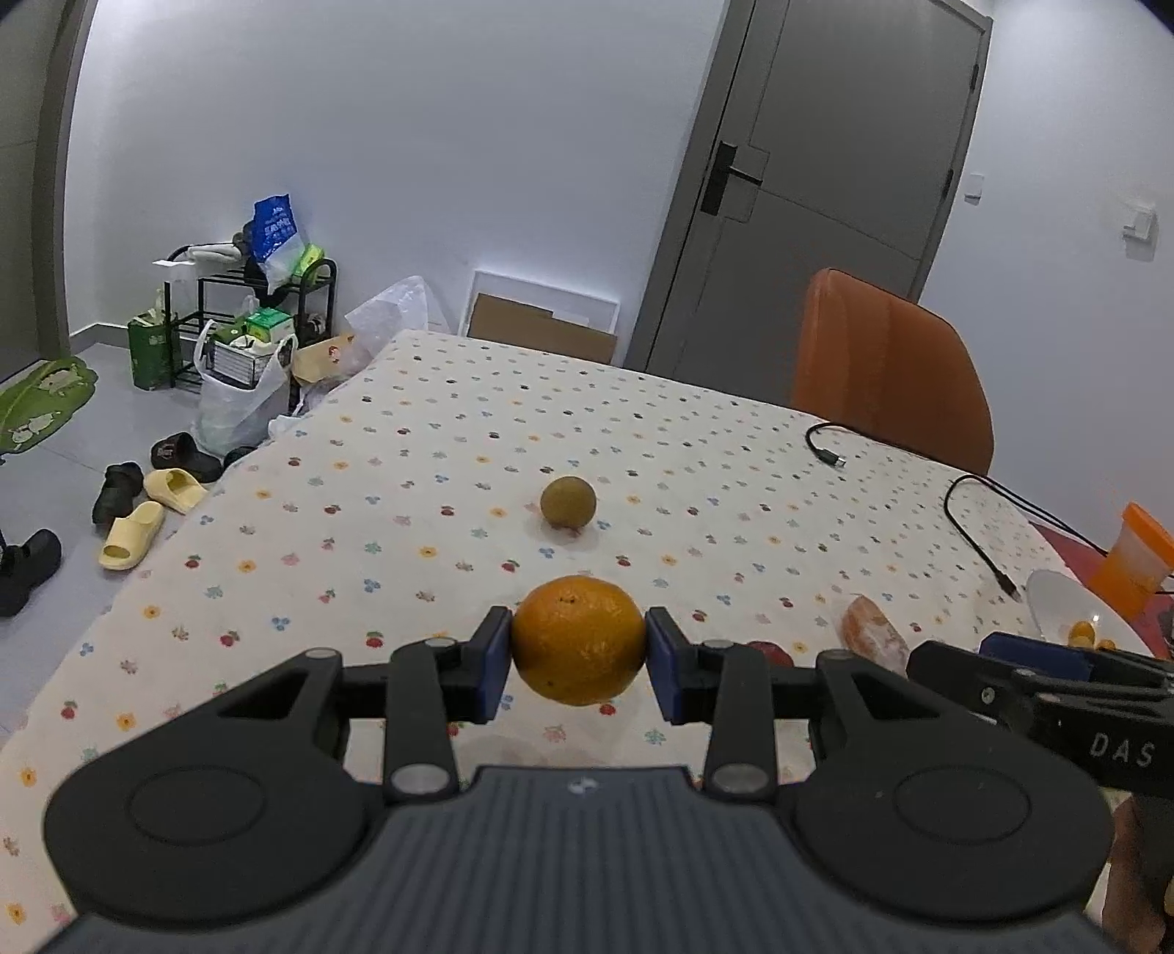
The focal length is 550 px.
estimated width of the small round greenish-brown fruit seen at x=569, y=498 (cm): 2.7
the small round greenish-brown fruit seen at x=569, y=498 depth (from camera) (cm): 27.0
